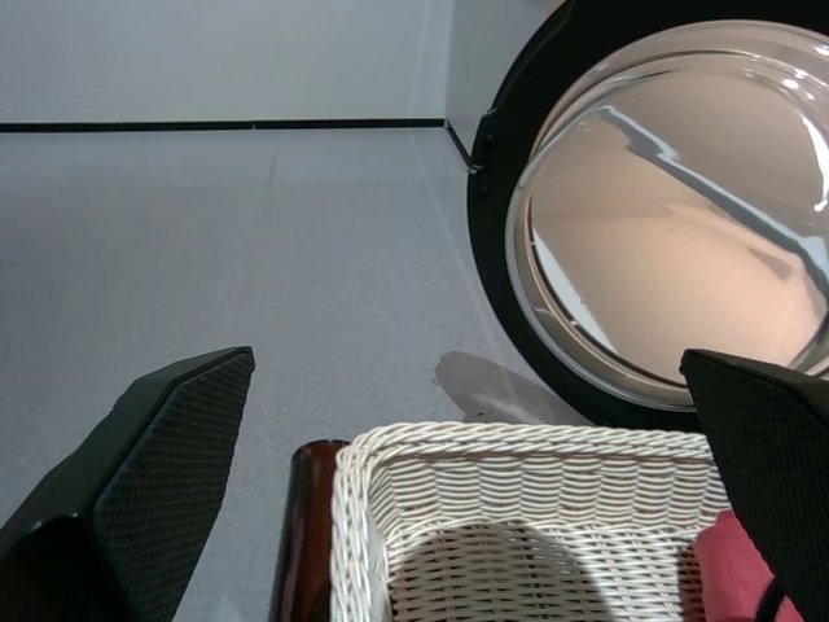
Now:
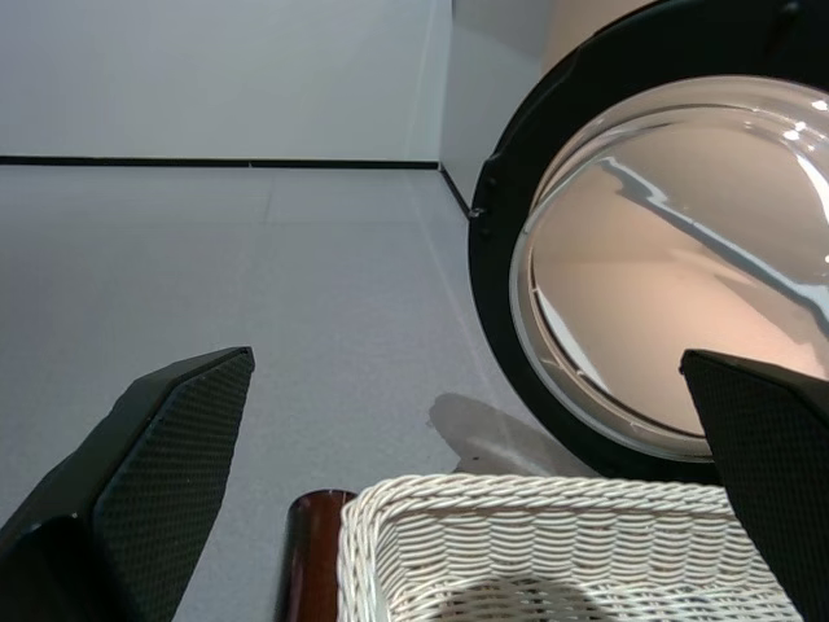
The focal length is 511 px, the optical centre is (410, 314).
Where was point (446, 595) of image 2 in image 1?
[438, 533]
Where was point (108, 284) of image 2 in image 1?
[117, 249]
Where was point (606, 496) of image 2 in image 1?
[591, 443]
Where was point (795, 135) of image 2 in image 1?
[796, 83]
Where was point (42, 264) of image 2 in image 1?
[52, 231]
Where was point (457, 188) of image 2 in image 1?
[463, 145]
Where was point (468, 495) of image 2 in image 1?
[457, 441]
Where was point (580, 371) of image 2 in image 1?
[576, 323]
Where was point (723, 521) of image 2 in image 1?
[705, 466]
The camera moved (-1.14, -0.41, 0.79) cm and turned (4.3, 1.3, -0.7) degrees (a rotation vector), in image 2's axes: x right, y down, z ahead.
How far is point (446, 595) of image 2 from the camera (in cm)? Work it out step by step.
In image 1: (438, 533)
Lens distortion: small
With the camera's turn undone = (438, 533) rotated by (-4.3, -1.3, 0.7) degrees = (424, 580)
Shift in x = 424 - 446 = -22 px
Pixels from centre = 424 - 410 = 14 px
Depth = (focal length * move right - pixels from centre * move ahead) / shift = (511 * (-1.14) - 14 * 0.79) / (-22) = (-582.54 - 11.06) / (-22) = -593.6 / (-22) = 27.0 cm
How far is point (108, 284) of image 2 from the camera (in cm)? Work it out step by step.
In image 1: (117, 249)
Lens distortion: small
With the camera's turn undone = (117, 249) rotated by (-4.3, -1.3, 0.7) degrees = (104, 283)
Shift in x = 104 - 108 = -4 px, too small to triangulate
Estimated depth ~ 111.6 cm
